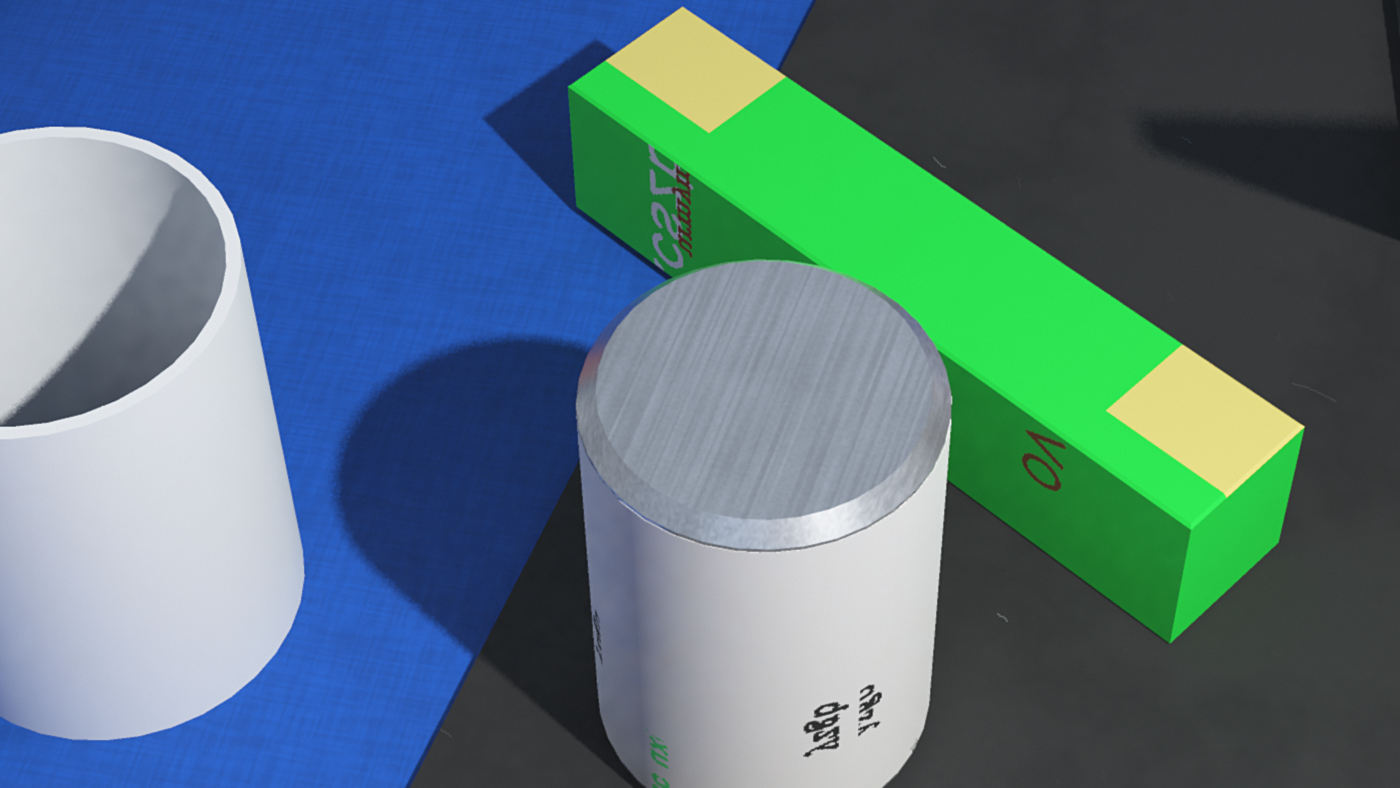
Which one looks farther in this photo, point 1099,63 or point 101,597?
point 1099,63

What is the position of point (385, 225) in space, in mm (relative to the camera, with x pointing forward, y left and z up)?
(761, 81, 44)

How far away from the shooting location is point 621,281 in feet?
2.452

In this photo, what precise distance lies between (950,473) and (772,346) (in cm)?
12.5

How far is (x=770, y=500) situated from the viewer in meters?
0.560

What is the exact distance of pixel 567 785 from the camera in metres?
0.649

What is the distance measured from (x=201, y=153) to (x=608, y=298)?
12.1 cm

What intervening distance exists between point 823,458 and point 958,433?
4.87 inches

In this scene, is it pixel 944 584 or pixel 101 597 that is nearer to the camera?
pixel 101 597

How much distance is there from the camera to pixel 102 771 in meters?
0.657

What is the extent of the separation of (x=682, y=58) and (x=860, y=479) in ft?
0.649

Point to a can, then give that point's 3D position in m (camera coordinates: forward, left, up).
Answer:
[763,527], at (0.557, -0.012, -0.025)

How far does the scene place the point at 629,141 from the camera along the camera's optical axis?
2.359 ft

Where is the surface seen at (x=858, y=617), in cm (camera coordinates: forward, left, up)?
(58.3, -3.1, -4.4)

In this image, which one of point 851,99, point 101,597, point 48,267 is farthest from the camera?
point 851,99

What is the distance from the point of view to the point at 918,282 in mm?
682

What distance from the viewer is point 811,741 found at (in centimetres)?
61.1

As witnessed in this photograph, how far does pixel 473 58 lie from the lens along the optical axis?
80.0cm
